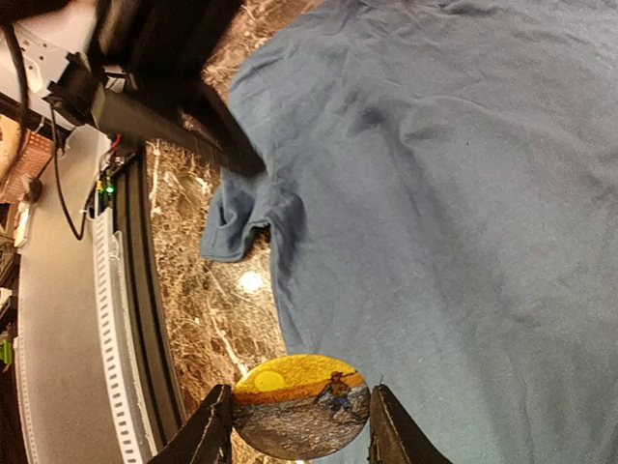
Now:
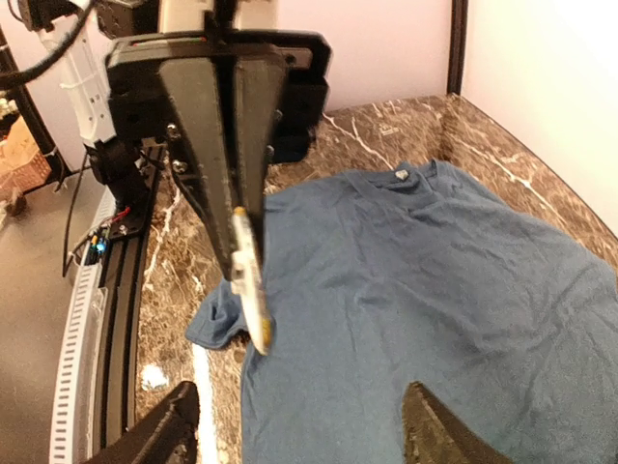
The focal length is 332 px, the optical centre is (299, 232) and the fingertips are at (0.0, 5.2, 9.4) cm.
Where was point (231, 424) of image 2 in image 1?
[275, 357]
